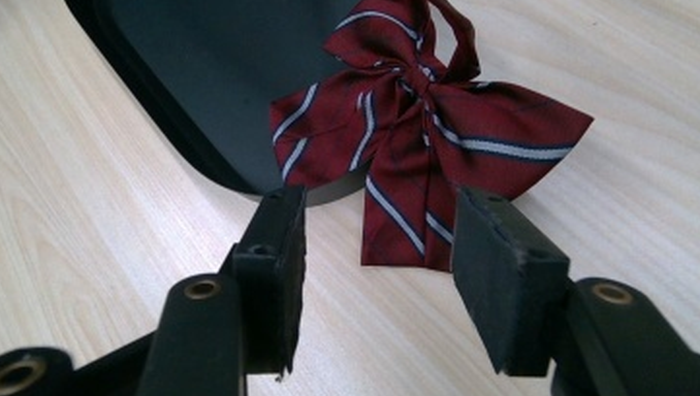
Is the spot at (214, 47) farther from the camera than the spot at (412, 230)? Yes.
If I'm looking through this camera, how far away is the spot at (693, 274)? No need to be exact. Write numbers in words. Eighteen centimetres.
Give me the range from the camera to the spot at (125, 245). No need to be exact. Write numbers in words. Twenty-five centimetres.
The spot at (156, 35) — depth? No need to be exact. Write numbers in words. Twenty-eight centimetres.
